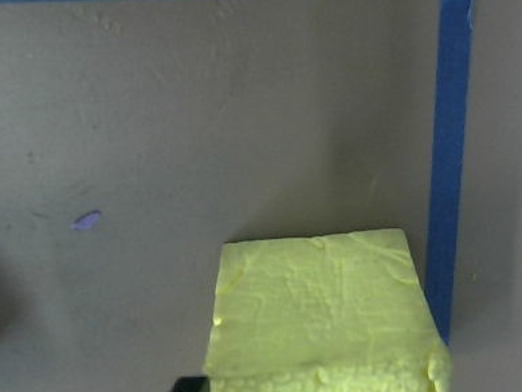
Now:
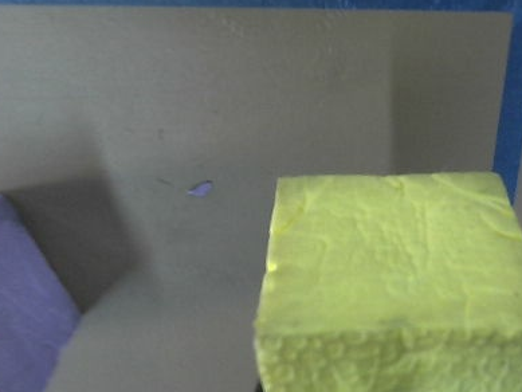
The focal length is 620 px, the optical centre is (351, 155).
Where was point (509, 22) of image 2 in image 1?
[436, 2]
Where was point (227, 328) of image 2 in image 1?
[138, 381]
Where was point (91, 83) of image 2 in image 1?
out of view
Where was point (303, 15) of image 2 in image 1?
[192, 5]
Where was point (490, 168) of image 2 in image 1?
[428, 175]
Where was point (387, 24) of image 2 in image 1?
[293, 12]
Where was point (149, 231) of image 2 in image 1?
[30, 276]
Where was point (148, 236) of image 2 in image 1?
[29, 282]
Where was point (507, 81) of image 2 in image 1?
[440, 71]
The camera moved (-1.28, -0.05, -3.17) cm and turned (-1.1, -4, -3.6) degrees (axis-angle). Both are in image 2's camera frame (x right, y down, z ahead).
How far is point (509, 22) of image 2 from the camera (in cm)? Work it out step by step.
In image 1: (436, 2)
Lens distortion: small
Corrected for the turn = (436, 2) rotated by (1.1, 4, 3.6) degrees = (491, -6)
Parallax in y = -6 - 22 = -28 px
Pixels from centre = -6 - 155 = -161 px
Depth = (focal length × move down - pixels from centre × move ahead) / parallax = (620 × (-0.05) - (-161) × (-3.17)) / (-28) = (-31 - 510.37) / (-28) = -541.37 / (-28) = 19.3 cm
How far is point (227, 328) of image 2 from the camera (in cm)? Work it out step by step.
In image 1: (138, 381)
Lens distortion: small
Corrected for the turn = (138, 381) rotated by (1.1, 4, 3.6) degrees = (174, 351)
Parallax in x = 174 - 227 = -53 px
Pixels from centre = 174 - 351 = -177 px
Depth = (focal length × move right - pixels from centre × move ahead) / parallax = (620 × (-1.28) - (-177) × (-3.17)) / (-53) = (-793.6 - 561.09) / (-53) = -1354.69 / (-53) = 25.6 cm
